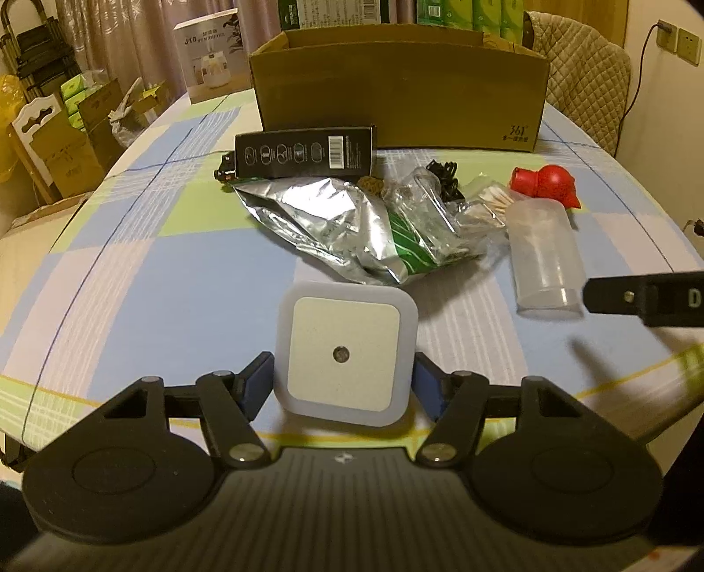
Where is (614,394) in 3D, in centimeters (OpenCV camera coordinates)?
(17.3, 7.3, 14.6)

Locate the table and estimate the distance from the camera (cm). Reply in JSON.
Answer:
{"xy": [167, 282], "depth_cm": 23.7}

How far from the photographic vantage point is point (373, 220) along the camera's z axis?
207 millimetres

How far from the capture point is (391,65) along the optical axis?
0.908 feet

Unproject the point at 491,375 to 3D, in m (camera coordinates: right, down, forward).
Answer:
(0.085, 0.055, 0.170)

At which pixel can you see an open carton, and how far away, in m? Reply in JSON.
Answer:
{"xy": [398, 101], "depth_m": 0.309}

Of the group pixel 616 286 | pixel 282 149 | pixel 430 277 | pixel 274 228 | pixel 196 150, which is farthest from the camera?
pixel 196 150

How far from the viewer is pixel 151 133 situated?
19.09 inches

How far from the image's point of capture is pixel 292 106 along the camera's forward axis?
31.4cm

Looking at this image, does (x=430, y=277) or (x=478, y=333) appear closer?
(x=478, y=333)

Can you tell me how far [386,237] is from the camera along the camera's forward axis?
7.85 inches

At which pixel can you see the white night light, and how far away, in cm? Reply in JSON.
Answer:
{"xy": [346, 352], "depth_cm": 13.2}

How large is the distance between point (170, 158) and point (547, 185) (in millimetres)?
466

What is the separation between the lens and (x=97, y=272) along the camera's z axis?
0.25 meters

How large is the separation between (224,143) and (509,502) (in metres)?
0.47

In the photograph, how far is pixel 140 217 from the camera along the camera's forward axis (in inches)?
12.15

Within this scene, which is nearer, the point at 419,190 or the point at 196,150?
the point at 419,190

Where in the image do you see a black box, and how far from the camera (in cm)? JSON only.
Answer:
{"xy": [306, 152], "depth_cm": 27.1}

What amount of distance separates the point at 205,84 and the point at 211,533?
2.354 ft

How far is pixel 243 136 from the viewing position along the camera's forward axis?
271mm

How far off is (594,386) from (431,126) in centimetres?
30.2

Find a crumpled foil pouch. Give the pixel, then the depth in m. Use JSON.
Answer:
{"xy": [321, 220], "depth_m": 0.225}
